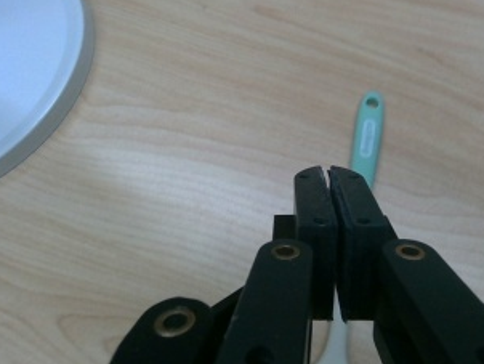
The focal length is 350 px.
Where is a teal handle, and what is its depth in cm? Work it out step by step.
Location: (366, 146)
Endpoints: (355, 136), (380, 140)
Span in pixels = sqrt((380 - 355)**2 + (140 - 136)**2) = 25 px
Real span ~ 1.5 cm
Distance from the camera = focal length * real span / span in pixels = 350 * 1.5 / 25 = 21.0 cm
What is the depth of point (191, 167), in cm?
20.1
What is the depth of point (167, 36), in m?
0.23
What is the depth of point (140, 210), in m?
0.19
